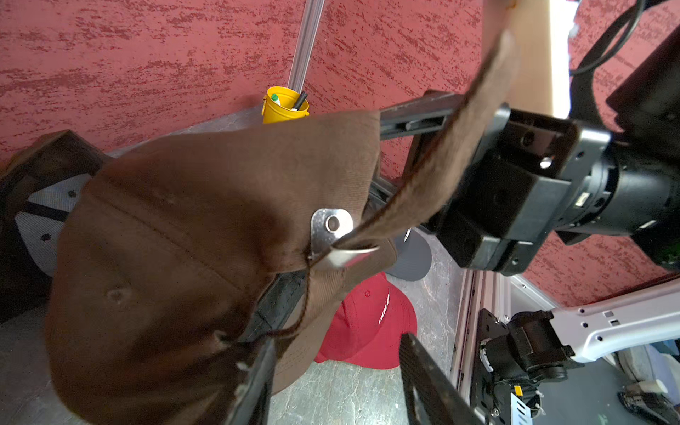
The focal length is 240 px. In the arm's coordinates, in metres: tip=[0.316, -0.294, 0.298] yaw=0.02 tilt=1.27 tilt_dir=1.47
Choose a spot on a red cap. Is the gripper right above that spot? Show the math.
Red cap: pixel (374, 316)
Going straight down, the gripper lands at: (251, 422)
Error right in the picture ≈ 0.130 m
Error up in the picture ≈ 0.103 m
Picture right, in the arm's axes = (cos(yaw), sin(yaw)) = (cos(0.02), sin(0.02)) = (1.000, 0.020)
Picture up, in the arm's axes = (-sin(yaw), cos(yaw)) = (-0.020, 1.000)
Move = error right × picture right + error up × picture up = 0.130 × (1.000, 0.020) + 0.103 × (-0.020, 1.000) = (0.128, 0.106) m
Target = tip + move = (0.316, -0.294) + (0.128, 0.106) = (0.444, -0.188) m
Length of the move = √(0.128² + 0.106²) = 0.166 m
Lined up (within 0.02 m)? 0.166 ≥ 0.02, so no
